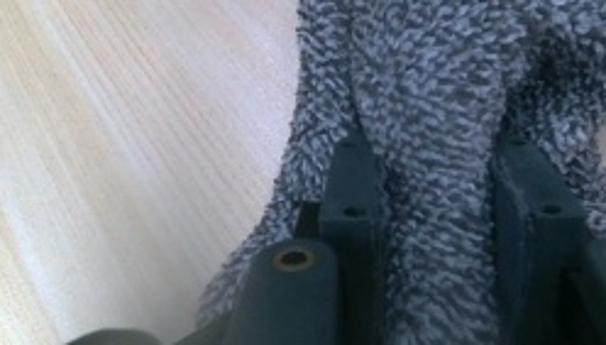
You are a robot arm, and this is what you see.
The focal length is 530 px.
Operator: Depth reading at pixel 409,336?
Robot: 8.2 cm.
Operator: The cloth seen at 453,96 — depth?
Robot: 8.7 cm.
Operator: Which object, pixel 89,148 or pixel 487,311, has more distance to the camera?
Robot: Pixel 89,148.
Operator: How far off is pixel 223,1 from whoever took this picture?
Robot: 15.6 cm.
